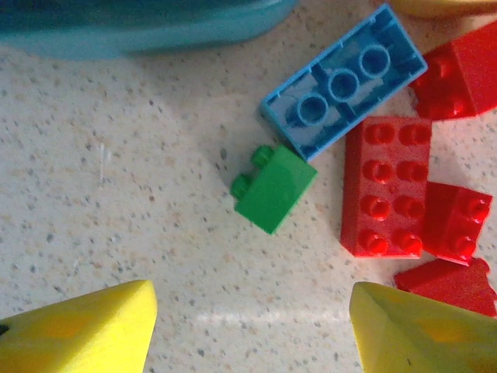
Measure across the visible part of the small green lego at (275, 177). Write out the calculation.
Actual size: about 3.2 cm
Edges: (246, 217), (294, 152)
Size in pixels = sqrt((294 - 246)^2 + (217 - 152)^2) = 81 px
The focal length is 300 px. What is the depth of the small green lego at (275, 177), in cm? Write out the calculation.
Distance from the camera = focal length * actual size / size in pixels = 300 * 3.2 / 81 = 11.9 cm
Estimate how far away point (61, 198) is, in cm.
14.6
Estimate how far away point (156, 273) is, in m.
0.153
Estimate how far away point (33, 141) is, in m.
0.142
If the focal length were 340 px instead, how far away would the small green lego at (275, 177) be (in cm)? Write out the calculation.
Distance from the camera = focal length * actual size / size in pixels = 340 * 3.2 / 81 = 13.4 cm
